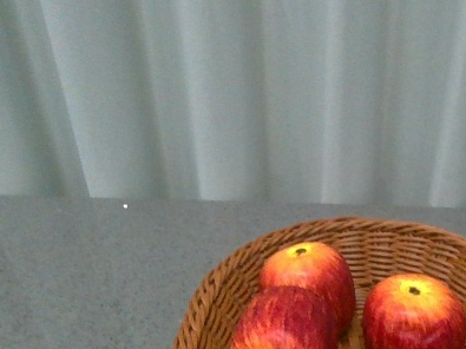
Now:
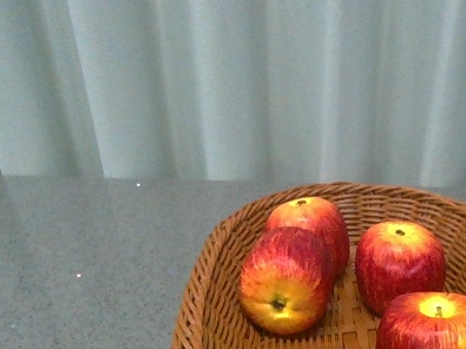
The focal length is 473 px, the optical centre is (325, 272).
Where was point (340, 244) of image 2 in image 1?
[345, 299]
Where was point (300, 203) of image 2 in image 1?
[299, 252]
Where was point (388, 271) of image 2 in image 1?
[401, 340]
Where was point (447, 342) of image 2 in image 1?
out of view
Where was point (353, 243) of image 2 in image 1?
[359, 286]
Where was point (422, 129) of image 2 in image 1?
[433, 144]
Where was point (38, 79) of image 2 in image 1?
[15, 92]
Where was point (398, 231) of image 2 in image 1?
[412, 289]
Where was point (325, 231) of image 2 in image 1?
[327, 287]
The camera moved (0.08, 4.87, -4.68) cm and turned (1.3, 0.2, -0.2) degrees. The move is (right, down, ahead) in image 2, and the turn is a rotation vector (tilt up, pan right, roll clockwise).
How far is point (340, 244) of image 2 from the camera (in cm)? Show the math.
Same point in image 1: (345, 299)
Lens distortion: small
Without the rotation = (345, 299) rotated by (-1.3, -0.2, 0.2) degrees = (343, 310)
Parallax in y = 310 - 244 = 66 px
Pixels from centre = 310 - 272 = 38 px
Depth = (focal length × move down - pixels from centre × move ahead) / parallax = (473 × 4.87 - 38 × (-4.68)) / 66 = (2303.51 - (-177.84)) / 66 = 2481.35 / 66 = 37.6 cm
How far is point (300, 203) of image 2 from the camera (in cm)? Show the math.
Same point in image 1: (299, 252)
Lens distortion: small
Without the rotation = (299, 252) rotated by (-1.3, -0.2, 0.2) degrees = (297, 263)
Parallax in y = 263 - 203 = 60 px
Pixels from centre = 263 - 272 = -9 px
Depth = (focal length × move down - pixels from centre × move ahead) / parallax = (473 × 4.87 - (-9) × (-4.68)) / 60 = (2303.51 - 42.12) / 60 = 2261.39 / 60 = 37.7 cm
